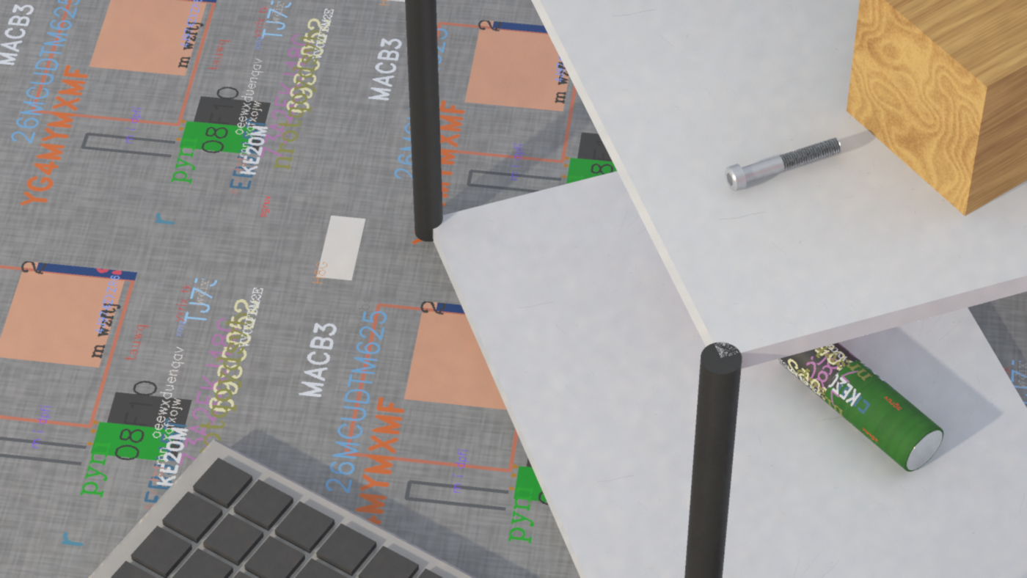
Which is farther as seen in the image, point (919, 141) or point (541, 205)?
point (541, 205)

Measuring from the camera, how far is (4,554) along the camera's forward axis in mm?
1090

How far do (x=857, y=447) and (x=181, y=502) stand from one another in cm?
25.9

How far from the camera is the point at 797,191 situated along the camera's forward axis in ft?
2.848

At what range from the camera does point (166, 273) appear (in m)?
1.183

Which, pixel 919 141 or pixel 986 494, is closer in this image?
pixel 919 141

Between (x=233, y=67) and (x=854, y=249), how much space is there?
0.472 m

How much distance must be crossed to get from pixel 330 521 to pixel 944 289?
1.043 ft

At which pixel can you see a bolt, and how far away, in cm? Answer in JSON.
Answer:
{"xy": [779, 163], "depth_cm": 86.8}

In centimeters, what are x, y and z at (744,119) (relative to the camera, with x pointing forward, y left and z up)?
(88.8, -7.1, 5.2)

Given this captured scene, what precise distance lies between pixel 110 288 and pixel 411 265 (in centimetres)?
12.3

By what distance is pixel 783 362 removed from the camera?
112.9cm

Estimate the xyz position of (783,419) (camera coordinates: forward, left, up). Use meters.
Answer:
(1.122, -0.105, -0.051)

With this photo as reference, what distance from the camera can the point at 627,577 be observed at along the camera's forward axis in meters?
1.073

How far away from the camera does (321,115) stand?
1241 millimetres

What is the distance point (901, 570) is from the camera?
3.528 feet

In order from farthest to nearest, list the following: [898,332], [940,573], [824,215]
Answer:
[898,332] → [940,573] → [824,215]

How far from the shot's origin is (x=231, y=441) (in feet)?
3.692
